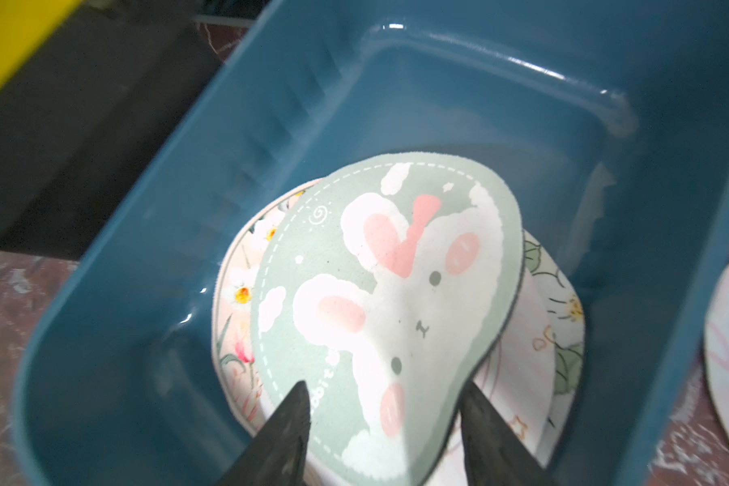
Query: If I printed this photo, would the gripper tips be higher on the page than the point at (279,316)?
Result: No.
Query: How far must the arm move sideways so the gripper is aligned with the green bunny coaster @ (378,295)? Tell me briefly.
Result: 3 millimetres left, more or less.
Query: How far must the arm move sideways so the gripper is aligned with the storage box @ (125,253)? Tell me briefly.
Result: 149 millimetres left, more or less.
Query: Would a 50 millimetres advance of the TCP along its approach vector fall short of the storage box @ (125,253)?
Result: Yes.
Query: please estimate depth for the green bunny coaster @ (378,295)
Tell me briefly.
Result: Depth: 161 millimetres.
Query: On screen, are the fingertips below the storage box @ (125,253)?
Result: Yes.
